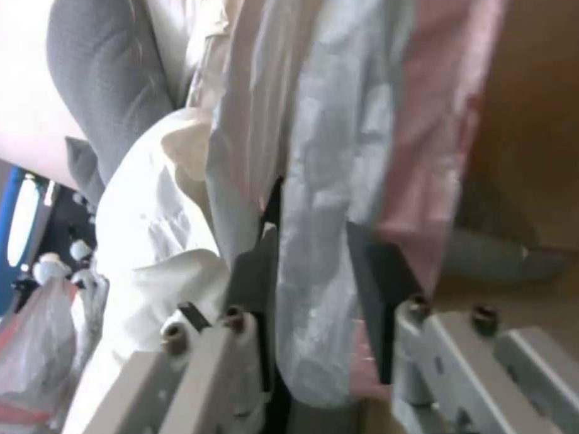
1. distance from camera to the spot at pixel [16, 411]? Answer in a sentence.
It's about 21.3 in away.
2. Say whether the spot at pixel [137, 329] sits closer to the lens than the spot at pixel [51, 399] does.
Yep
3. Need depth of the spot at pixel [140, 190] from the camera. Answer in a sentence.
It's roughly 15.6 in from the lens.
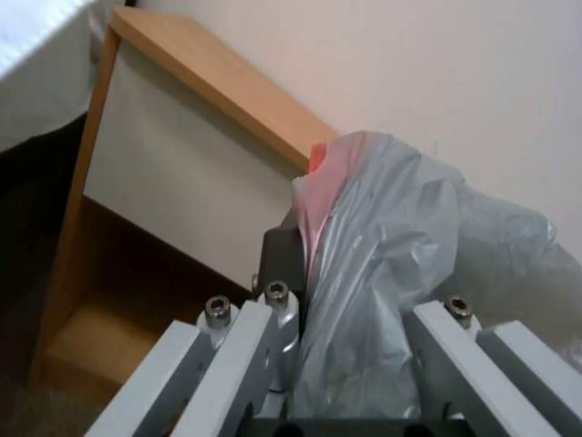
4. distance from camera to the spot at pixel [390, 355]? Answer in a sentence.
It's about 3.7 in away.
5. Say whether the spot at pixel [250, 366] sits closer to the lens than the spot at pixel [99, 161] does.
Yep
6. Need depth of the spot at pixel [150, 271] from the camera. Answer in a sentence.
It's roughly 23.6 in from the lens.
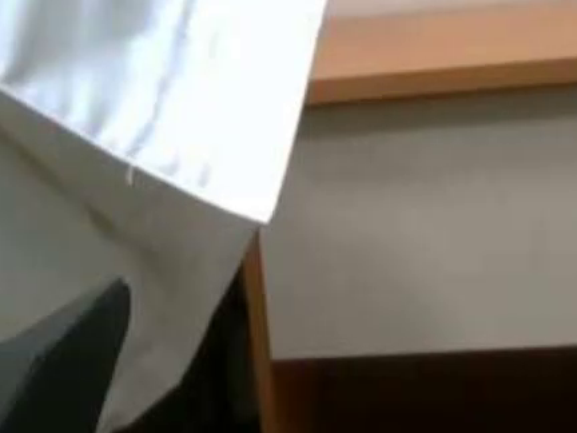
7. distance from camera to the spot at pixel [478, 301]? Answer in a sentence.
It's about 17.8 in away.
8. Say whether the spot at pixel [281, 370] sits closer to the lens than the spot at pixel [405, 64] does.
Nope
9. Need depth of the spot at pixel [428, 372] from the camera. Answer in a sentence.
It's roughly 32.6 in from the lens.
